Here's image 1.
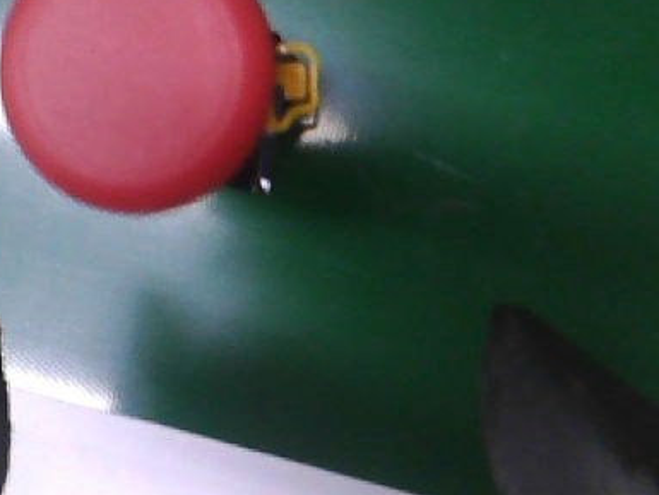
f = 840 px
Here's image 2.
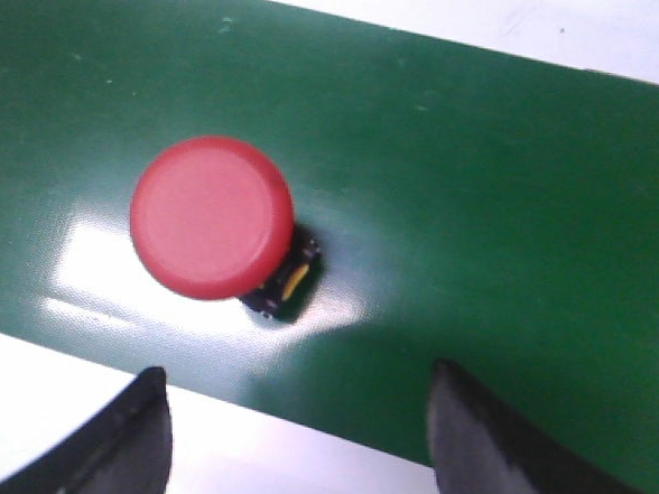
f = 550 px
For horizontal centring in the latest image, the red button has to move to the right.
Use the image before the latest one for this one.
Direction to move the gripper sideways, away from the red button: right.
